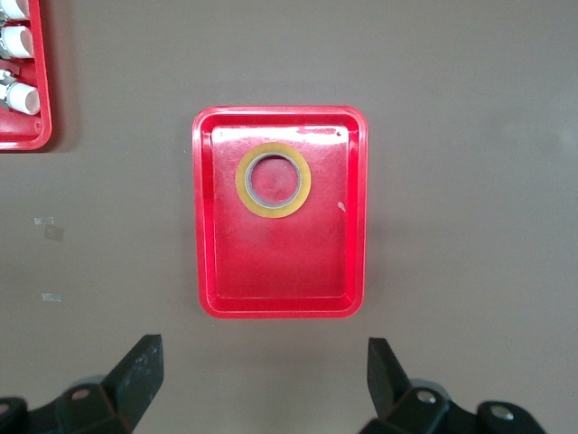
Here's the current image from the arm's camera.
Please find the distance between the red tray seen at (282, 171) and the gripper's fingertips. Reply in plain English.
Measured from the fingertips, the red tray seen at (282, 171) is 41.9 centimetres away.
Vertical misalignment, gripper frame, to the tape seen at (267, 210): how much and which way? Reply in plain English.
Aligning the fingers with the tape seen at (267, 210), as seen in the wrist camera, takes a vertical move of 2.8 centimetres up.
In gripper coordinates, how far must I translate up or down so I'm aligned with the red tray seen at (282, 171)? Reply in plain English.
In the end effector's frame, the vertical correction needed to align with the red tray seen at (282, 171) is 8.8 centimetres up.
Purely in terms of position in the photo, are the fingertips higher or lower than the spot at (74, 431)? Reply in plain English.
In the photo, the fingertips appear higher than the spot at (74, 431).
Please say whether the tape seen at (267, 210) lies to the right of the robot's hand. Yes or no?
No
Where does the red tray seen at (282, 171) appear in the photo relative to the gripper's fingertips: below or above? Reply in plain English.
In the photo, the red tray seen at (282, 171) is above the gripper's fingertips.
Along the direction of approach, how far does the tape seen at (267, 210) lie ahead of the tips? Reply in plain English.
Depth-wise, along the approach, the tape seen at (267, 210) lies in front of the fingers by 38.2 centimetres.
